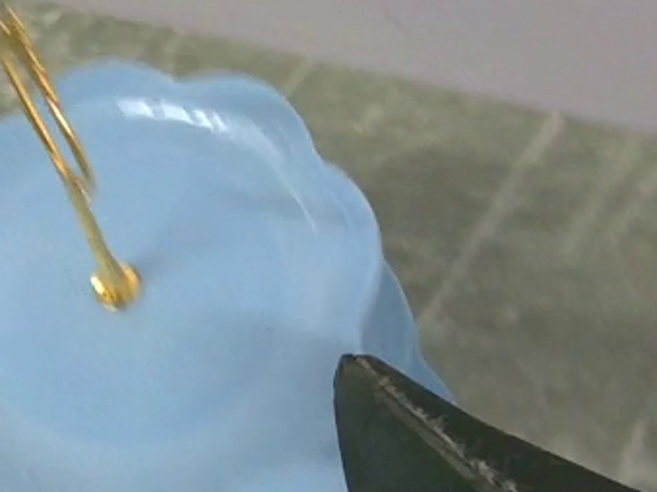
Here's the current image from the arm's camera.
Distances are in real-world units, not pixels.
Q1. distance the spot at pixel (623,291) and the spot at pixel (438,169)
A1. It's about 11.8 cm.

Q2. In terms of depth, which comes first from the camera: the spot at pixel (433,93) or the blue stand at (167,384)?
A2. The blue stand at (167,384) sits closer.

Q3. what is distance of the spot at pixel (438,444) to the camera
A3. Looks like 10.8 cm.

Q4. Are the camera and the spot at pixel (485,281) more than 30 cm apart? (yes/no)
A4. Yes

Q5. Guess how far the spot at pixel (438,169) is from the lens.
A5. 51.8 cm from the camera.

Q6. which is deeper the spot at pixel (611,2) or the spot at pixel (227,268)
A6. The spot at pixel (611,2) is farther.

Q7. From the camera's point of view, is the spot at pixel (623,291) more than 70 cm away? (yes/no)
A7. No

